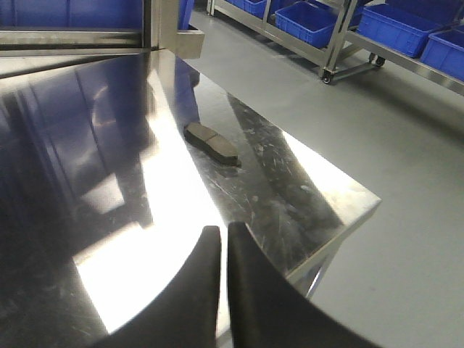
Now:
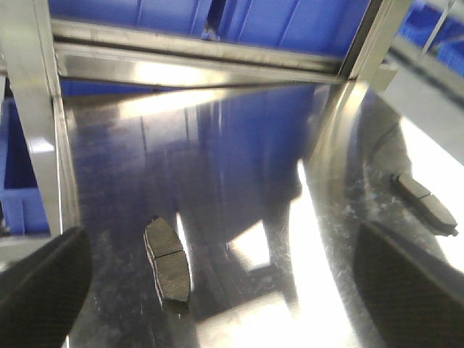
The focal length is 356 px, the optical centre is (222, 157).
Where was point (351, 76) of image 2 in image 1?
[152, 45]
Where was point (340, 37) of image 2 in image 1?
[135, 10]
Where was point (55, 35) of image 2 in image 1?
out of view
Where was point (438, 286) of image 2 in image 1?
on the gripper
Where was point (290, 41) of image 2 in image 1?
[82, 19]
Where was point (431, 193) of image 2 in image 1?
[217, 134]
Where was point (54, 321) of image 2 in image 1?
on the gripper
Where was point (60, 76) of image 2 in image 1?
out of view
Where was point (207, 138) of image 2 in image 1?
out of view
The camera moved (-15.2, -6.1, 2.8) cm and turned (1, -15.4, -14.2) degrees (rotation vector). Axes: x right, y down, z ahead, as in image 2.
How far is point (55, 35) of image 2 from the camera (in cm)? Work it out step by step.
Same point in image 1: out of view, so can't triangulate
Depth ≈ 53.1 cm
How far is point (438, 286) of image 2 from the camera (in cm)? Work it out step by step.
Same point in image 1: it moves with the camera, so can't triangulate
Depth ≈ 7.8 cm
